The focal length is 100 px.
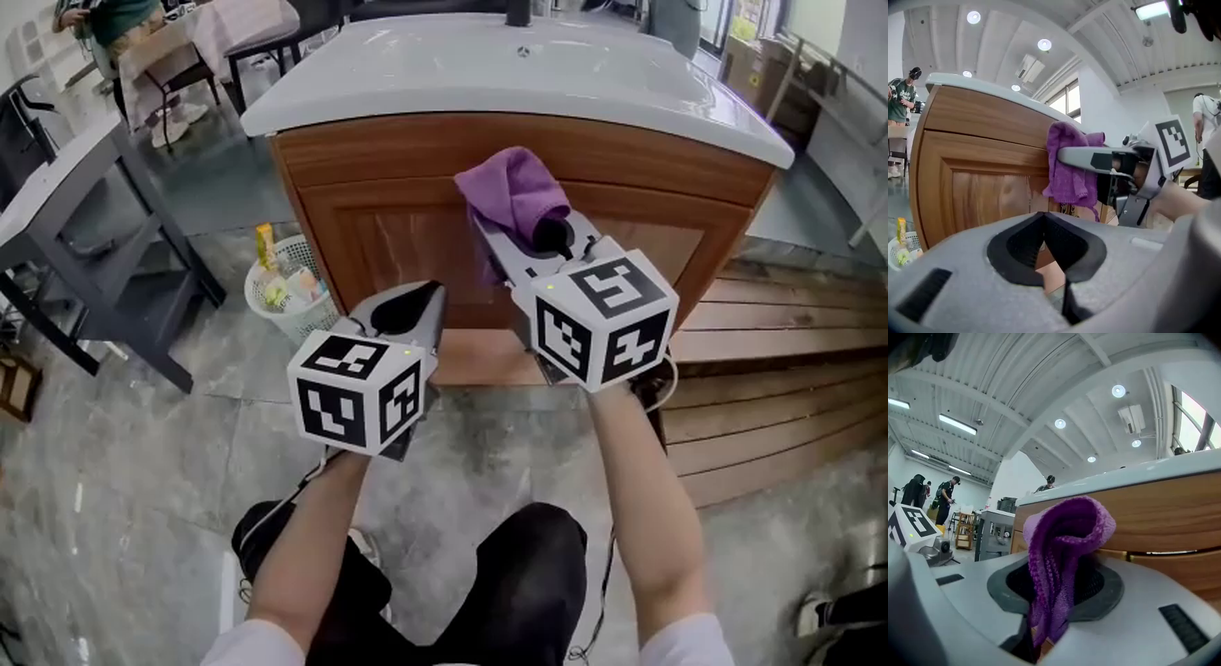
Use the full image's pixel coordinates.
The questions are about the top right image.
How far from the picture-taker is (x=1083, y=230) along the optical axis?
0.07m

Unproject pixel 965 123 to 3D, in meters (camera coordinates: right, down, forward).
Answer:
(-0.120, -0.060, 0.097)

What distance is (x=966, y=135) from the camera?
9.9 centimetres

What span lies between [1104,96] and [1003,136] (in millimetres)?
3283

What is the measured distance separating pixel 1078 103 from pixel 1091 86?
2.900ft

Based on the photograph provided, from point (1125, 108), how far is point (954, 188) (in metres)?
2.99

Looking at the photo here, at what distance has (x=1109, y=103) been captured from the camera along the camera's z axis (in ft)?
7.32

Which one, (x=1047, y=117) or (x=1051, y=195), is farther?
(x=1047, y=117)

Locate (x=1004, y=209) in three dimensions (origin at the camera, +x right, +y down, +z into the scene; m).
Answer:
(-0.080, 0.072, 0.142)

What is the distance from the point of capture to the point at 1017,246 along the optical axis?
0.06 meters

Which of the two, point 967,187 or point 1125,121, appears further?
point 1125,121

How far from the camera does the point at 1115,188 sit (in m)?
0.14

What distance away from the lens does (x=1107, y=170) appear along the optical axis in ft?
0.38

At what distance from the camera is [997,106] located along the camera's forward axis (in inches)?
4.86

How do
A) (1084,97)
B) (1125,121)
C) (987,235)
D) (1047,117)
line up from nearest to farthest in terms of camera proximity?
(987,235)
(1047,117)
(1125,121)
(1084,97)

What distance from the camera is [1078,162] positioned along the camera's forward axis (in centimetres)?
12.9

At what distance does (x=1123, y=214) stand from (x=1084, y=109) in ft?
11.28

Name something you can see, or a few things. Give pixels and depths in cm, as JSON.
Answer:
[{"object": "door panel", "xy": [979, 163], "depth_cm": 11.4}, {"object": "cloth", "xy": [1073, 165], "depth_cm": 13.9}]
